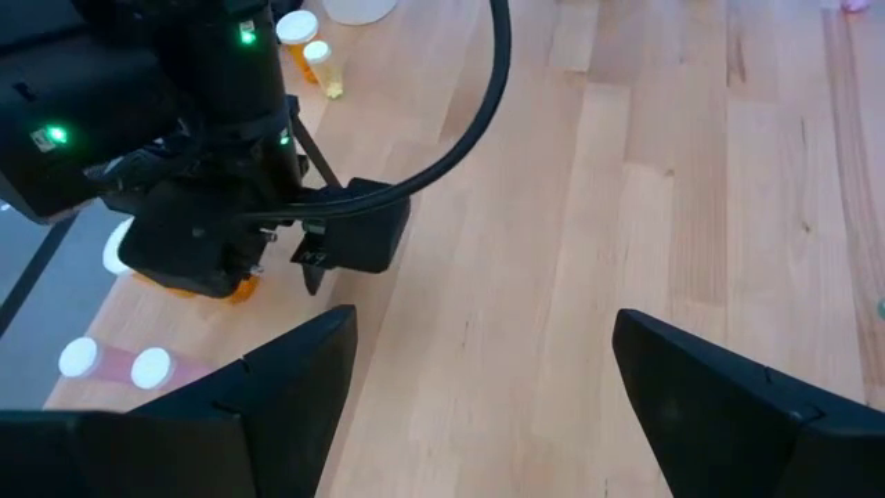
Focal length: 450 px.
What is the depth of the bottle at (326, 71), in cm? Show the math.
Physical span ≈ 6.5 cm
Edge pixels: (312, 42), (339, 96)
Apparent span = √((339 − 312)² + (96 − 42)²) = 60 px
Distance = focal length × physical span / apparent span = 450 × 6.5 / 60 = 48.8 cm
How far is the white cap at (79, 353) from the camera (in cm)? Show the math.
Physical span ≈ 2.6 cm
Edge pixels: (79, 338), (79, 376)
Apparent span = 376 − 338 = 38 px
Distance = focal length × physical span / apparent span = 450 × 2.6 / 38 = 30.8 cm
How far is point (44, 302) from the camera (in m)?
1.427
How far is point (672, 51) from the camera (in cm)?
49.1
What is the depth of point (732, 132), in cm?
43.8
